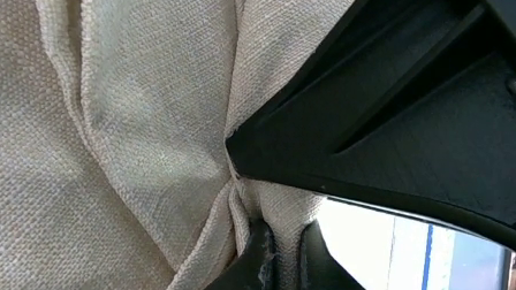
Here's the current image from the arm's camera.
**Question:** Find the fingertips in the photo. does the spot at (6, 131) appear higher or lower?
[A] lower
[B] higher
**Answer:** [B] higher

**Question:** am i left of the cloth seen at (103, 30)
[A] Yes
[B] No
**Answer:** [B] No

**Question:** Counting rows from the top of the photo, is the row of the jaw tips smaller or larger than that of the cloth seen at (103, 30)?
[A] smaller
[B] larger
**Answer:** [B] larger

